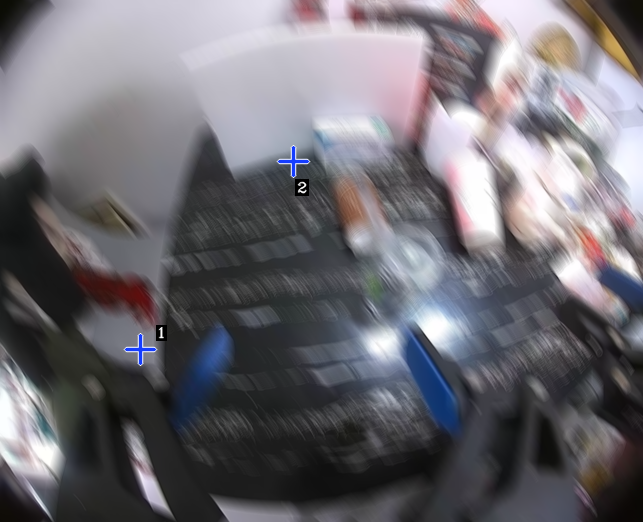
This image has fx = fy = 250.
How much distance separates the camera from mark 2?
~453 millimetres.
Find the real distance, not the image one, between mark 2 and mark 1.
~712 millimetres.
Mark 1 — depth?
~592 millimetres.
